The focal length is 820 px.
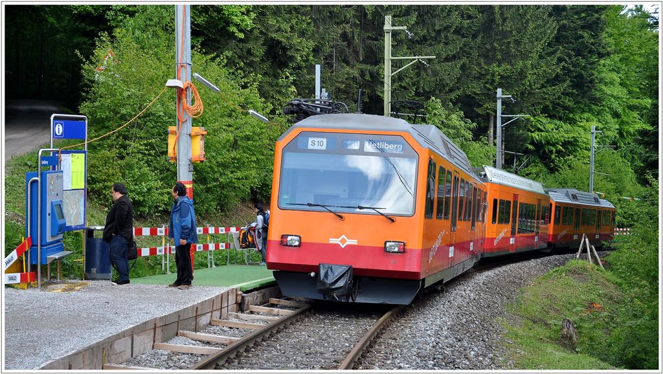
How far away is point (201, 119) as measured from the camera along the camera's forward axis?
21.2 m

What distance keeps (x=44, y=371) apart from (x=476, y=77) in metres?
45.0

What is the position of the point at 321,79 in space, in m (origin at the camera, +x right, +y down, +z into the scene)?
(-0.45, -4.87, 36.84)

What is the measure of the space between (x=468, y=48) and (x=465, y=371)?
42.6 metres

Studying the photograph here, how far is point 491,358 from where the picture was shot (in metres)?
9.65

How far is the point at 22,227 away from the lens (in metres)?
14.1

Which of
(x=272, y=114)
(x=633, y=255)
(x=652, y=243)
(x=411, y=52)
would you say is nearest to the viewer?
(x=652, y=243)

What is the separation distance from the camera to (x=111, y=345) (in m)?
7.79

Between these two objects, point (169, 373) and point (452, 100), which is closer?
point (169, 373)

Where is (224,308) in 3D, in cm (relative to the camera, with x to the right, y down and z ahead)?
(-149, 170, 1138)

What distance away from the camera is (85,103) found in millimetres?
20172

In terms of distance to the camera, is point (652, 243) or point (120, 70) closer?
point (652, 243)

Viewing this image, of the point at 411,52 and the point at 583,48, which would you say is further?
the point at 583,48

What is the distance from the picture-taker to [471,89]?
4859 cm

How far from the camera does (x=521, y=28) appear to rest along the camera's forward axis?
5075cm

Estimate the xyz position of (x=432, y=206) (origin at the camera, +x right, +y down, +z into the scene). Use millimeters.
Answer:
(1562, 304, 12578)

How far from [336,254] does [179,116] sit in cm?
381

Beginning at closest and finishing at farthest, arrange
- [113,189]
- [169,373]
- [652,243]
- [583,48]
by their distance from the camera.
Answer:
[169,373], [113,189], [652,243], [583,48]

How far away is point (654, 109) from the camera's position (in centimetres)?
2234

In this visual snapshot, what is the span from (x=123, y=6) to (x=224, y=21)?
3581mm

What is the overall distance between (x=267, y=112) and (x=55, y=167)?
13489 mm

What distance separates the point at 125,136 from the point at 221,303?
10.7 meters

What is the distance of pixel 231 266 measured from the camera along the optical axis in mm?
18609
